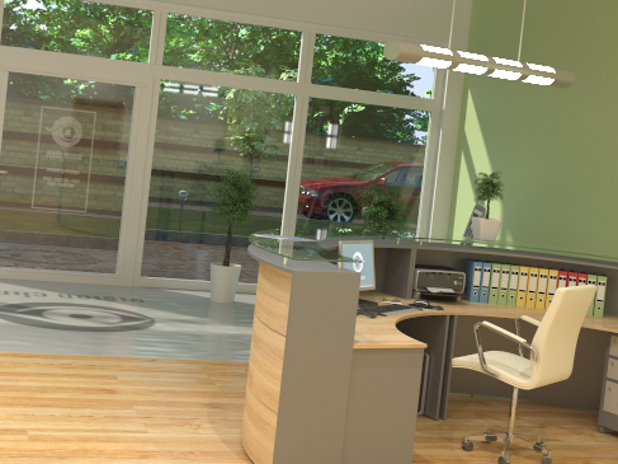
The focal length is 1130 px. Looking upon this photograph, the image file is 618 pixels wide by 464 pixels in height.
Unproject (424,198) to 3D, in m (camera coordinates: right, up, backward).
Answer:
(1.32, 0.38, -12.82)

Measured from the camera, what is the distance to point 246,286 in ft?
40.4

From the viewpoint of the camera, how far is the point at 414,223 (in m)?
12.8

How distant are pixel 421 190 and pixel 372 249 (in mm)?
5576

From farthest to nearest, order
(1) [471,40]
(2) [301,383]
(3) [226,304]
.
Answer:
(1) [471,40]
(3) [226,304]
(2) [301,383]

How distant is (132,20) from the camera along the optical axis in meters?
11.7

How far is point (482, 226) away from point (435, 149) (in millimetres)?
4850

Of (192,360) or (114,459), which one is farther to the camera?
(192,360)

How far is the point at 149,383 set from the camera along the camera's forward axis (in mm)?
7580

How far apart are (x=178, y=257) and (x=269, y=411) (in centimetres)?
645

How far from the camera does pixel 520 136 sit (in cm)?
1128

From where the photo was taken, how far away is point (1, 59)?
37.1ft

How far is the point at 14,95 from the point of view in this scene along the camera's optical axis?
37.4 ft

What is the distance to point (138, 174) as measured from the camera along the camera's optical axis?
11.8 m

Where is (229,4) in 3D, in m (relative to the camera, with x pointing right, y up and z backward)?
(-0.85, 2.40, -11.81)

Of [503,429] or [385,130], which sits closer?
[503,429]

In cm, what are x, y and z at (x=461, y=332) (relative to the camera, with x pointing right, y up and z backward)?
(111, -72, -819)

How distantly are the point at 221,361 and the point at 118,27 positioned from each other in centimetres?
458

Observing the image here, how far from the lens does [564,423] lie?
764 centimetres

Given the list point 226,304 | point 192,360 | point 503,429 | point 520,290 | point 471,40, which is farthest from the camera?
point 471,40

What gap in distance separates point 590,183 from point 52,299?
16.5ft

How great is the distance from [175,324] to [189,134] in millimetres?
2772
